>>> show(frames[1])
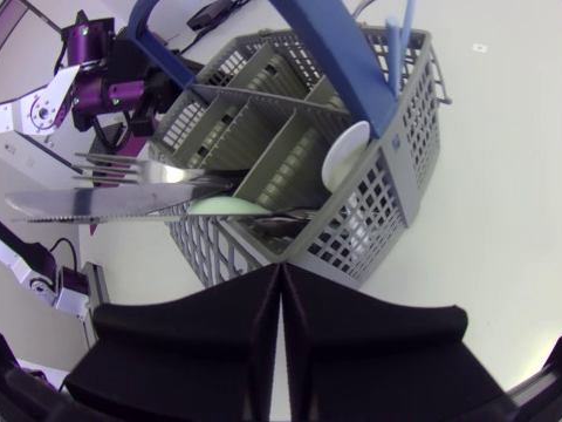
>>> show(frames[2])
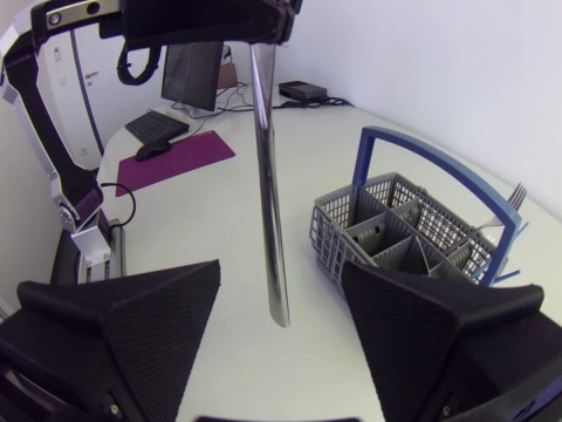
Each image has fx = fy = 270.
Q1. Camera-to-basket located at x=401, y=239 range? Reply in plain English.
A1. 0.302 m.

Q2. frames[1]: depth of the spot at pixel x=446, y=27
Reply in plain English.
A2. Approximately 0.242 m.

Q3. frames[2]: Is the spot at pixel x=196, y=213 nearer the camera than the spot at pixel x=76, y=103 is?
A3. yes

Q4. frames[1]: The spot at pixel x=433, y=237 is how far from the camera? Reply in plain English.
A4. Its depth is about 0.180 m.

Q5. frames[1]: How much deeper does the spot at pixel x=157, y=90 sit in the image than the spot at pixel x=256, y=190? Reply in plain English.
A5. The gap is 0.060 m.

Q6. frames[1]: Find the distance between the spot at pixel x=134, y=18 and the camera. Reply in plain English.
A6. Its depth is about 0.116 m.

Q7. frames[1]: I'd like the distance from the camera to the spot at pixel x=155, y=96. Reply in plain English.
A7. Around 0.231 m.

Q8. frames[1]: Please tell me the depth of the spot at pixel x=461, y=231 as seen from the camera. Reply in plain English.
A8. It's about 0.168 m away.

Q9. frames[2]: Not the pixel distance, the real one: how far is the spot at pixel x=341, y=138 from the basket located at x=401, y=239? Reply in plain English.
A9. roughly 0.525 m

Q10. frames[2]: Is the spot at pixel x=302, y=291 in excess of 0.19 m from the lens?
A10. yes

